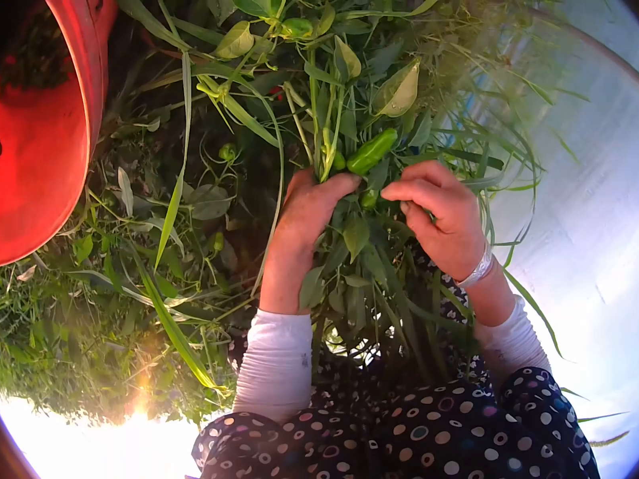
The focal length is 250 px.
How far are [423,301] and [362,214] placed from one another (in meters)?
0.187

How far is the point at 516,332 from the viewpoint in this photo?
0.198m

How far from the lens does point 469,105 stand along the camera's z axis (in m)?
0.466

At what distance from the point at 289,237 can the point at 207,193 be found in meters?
0.138

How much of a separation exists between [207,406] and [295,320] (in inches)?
14.44

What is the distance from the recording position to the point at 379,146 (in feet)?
0.708

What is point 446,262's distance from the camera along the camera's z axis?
0.210 m

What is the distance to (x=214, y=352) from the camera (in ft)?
1.026

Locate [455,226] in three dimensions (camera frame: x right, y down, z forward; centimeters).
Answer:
(11.8, -1.1, 19.0)

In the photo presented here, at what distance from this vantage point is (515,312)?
204 mm

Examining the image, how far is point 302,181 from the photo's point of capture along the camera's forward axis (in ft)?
0.807

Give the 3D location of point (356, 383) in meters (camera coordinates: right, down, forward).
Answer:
(0.061, 0.246, 0.364)

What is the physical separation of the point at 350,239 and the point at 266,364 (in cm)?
16.6

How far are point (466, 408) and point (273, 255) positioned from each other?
0.753ft

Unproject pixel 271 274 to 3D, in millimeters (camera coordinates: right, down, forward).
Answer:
(-49, 35, 243)

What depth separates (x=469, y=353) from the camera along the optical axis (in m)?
0.296

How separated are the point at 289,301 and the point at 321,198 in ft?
0.362

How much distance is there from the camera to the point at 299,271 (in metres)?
0.253
